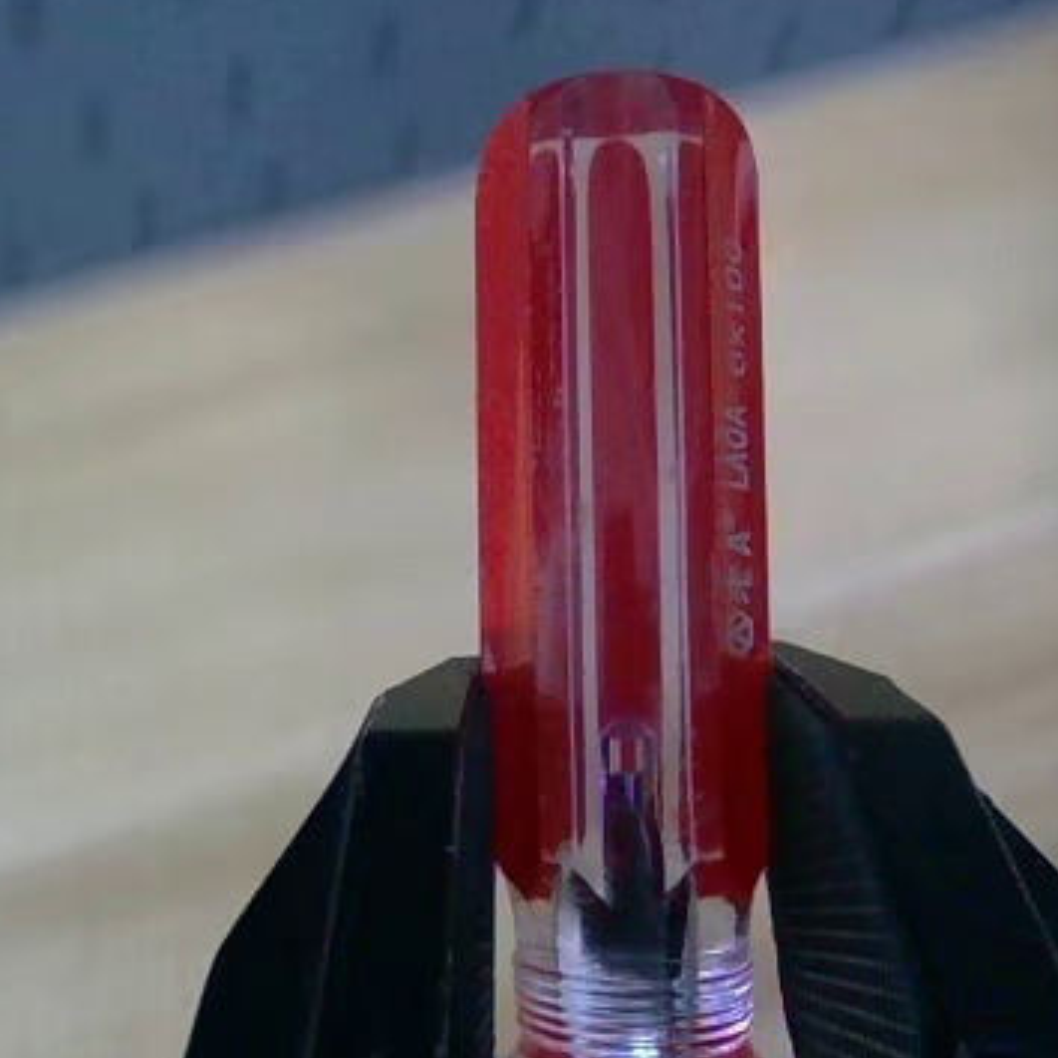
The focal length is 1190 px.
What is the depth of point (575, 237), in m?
0.094
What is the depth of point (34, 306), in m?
0.229
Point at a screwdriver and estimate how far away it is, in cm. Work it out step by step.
Location: (617, 207)
Edges: (488, 687), (766, 681)
Size in pixels = sqrt((766 - 488)**2 + (687 - 681)**2) = 278 px
True size ~ 2.2 cm
Depth = focal length * true size / size in pixels = 1190 * 2.2 / 278 = 9.4 cm
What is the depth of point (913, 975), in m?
0.065
